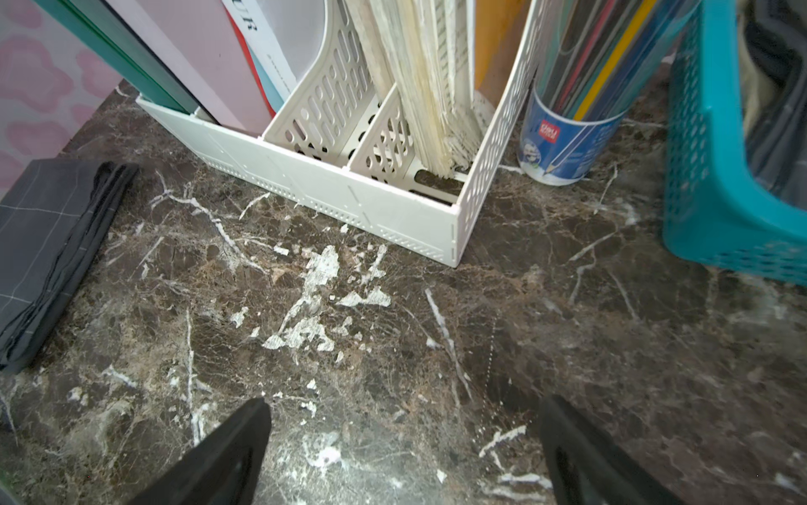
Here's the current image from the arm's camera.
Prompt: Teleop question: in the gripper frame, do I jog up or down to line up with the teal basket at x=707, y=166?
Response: up

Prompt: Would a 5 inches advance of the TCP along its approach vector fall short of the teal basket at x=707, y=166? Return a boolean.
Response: false

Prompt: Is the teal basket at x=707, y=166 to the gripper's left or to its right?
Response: right

